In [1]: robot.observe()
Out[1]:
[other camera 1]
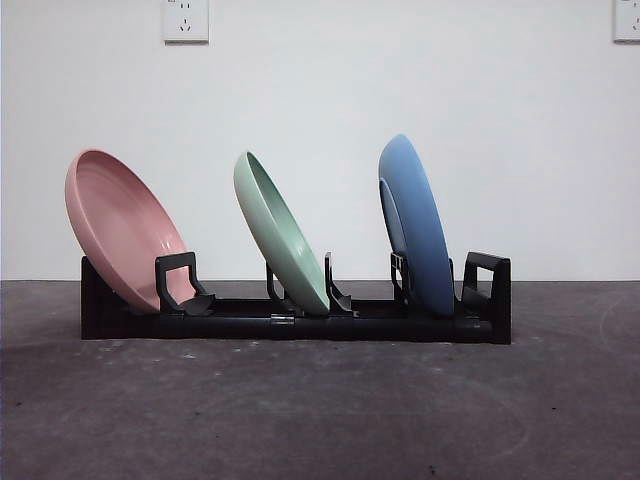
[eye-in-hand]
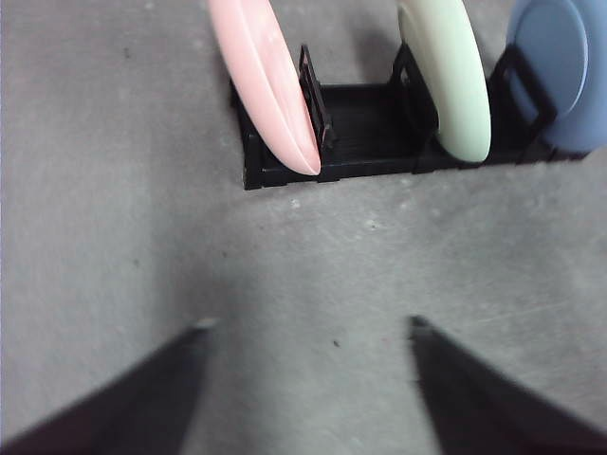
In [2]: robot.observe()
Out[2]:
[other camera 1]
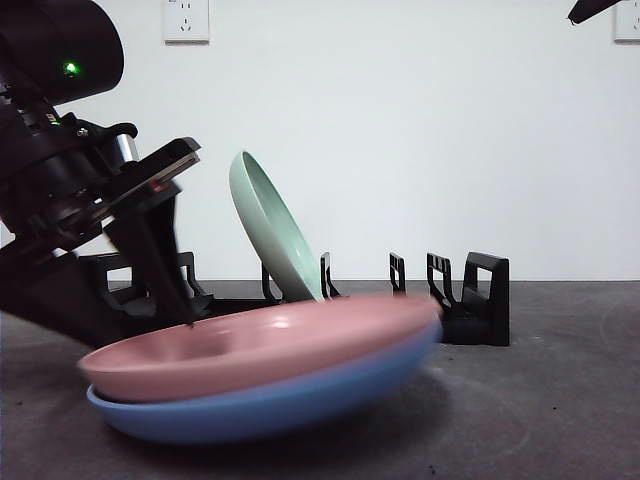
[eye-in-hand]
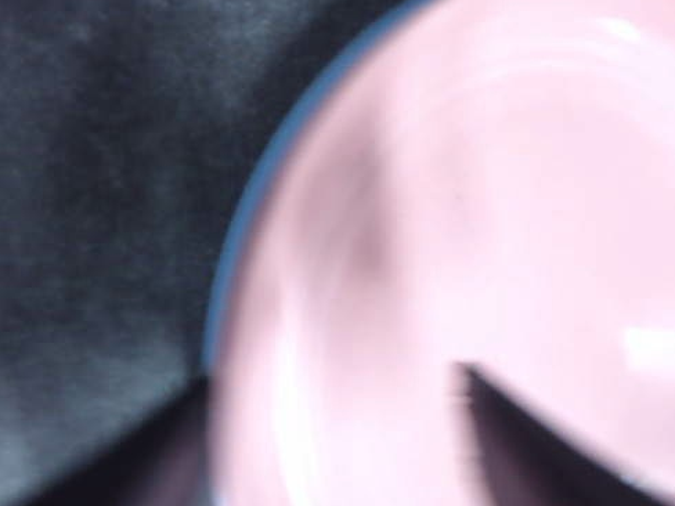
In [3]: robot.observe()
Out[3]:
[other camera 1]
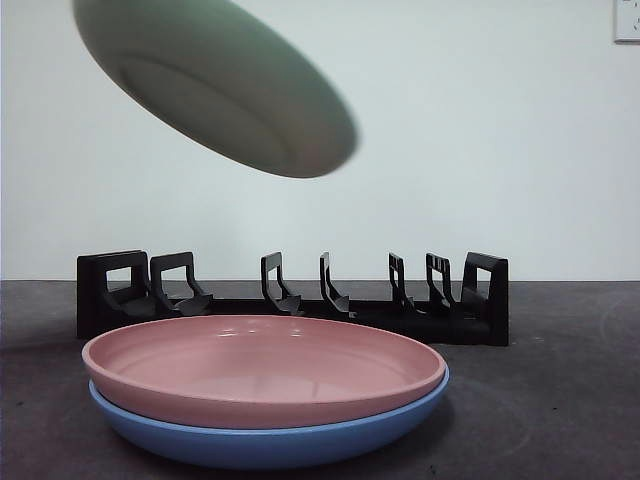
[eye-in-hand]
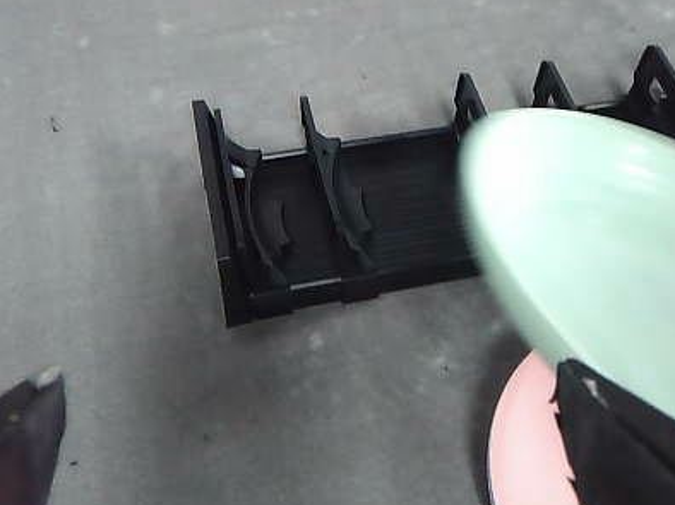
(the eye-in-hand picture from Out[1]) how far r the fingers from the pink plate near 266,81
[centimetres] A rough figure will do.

20 centimeters

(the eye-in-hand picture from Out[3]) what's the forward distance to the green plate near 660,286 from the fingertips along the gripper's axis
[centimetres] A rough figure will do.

19 centimeters

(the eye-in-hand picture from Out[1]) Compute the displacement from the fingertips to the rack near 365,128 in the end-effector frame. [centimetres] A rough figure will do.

Right 6 centimeters / up 1 centimeter / forward 37 centimeters

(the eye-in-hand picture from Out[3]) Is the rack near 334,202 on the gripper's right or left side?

Right

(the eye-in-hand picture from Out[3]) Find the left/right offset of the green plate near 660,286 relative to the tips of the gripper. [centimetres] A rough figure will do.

Right 15 centimeters

